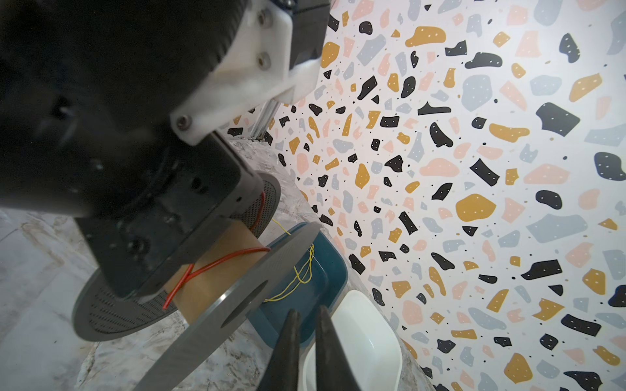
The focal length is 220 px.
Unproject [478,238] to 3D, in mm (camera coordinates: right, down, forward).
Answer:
(361, 89, 465)

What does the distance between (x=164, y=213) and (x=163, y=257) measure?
1.6 cm

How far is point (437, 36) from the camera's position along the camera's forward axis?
452mm

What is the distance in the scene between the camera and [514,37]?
0.389 meters

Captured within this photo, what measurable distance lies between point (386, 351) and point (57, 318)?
547mm

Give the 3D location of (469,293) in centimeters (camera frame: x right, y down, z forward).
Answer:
(35.9, 20.8, 49.0)

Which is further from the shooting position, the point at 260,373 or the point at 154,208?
the point at 260,373

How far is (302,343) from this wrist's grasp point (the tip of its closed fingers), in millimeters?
314

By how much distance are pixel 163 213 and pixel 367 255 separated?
60.4cm

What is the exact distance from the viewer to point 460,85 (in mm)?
443

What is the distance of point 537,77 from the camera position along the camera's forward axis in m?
0.380

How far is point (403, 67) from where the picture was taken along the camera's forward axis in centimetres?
49.7

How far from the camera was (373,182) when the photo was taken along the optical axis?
58.1cm

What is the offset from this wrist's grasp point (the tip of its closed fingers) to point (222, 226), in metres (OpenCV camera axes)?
(-0.036, -0.037, 0.002)

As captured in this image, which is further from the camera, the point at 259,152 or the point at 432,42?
the point at 259,152

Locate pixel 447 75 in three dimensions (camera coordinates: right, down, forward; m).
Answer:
(0.288, -0.226, 0.452)

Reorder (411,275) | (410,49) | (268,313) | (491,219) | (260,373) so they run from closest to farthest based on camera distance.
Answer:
(260,373)
(268,313)
(491,219)
(410,49)
(411,275)

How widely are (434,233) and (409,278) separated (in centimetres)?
13.2

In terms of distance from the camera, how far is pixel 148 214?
87 mm

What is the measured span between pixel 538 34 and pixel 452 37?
0.127m

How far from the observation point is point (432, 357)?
55.7 cm

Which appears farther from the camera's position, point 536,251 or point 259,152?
point 259,152

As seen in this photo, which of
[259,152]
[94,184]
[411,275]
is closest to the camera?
[94,184]

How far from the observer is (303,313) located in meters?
0.453

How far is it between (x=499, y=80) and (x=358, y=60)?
29.4 cm

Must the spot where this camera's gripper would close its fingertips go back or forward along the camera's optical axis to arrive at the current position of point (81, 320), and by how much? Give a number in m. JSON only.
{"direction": "forward", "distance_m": 0.051}

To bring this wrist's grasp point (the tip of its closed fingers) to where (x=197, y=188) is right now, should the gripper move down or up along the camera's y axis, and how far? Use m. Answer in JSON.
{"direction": "up", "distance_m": 0.052}
